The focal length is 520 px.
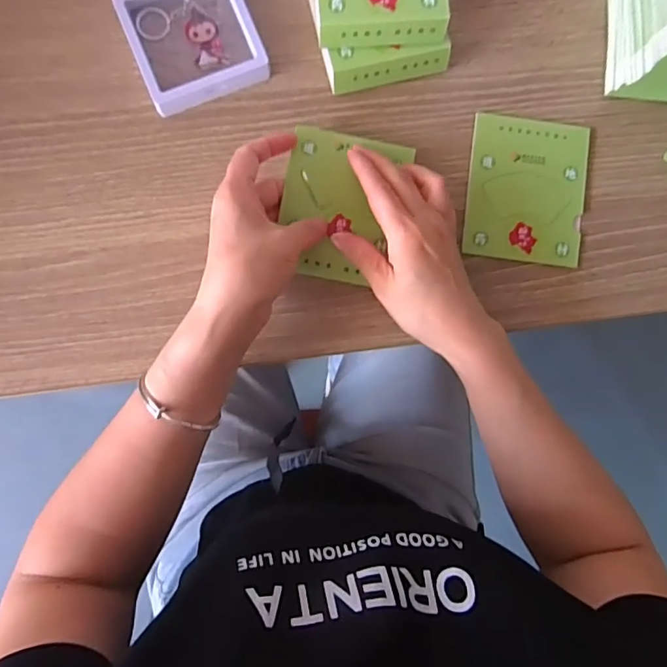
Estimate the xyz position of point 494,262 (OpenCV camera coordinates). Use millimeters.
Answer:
(122, -54, 392)

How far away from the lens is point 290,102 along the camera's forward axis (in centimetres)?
39.6

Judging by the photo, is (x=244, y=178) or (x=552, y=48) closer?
(x=244, y=178)

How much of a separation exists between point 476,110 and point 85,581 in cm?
42.3

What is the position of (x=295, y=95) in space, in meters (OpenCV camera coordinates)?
(-0.029, -0.183, 0.396)

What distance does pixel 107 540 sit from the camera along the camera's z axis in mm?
307

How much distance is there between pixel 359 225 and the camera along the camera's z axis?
0.370m

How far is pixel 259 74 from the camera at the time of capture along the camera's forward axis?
0.383m

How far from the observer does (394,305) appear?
0.345 m

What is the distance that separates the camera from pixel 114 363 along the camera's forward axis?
378 millimetres

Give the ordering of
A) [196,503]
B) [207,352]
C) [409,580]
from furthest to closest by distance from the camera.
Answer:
[196,503] → [207,352] → [409,580]

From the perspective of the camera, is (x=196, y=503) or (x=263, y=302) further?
(x=196, y=503)

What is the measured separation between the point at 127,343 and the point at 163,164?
0.138 meters

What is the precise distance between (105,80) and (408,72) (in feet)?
0.746

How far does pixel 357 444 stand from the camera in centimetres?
60.3

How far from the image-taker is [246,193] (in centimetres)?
32.5

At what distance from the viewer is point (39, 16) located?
385 millimetres

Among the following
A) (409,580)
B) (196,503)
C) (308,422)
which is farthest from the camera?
(308,422)

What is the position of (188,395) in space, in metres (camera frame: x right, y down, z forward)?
(-0.088, 0.038, 0.312)

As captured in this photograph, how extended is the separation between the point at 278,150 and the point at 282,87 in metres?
0.073

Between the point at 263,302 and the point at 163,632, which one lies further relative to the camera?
the point at 263,302

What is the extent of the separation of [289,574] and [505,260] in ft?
0.881

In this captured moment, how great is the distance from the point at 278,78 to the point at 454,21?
0.143 metres
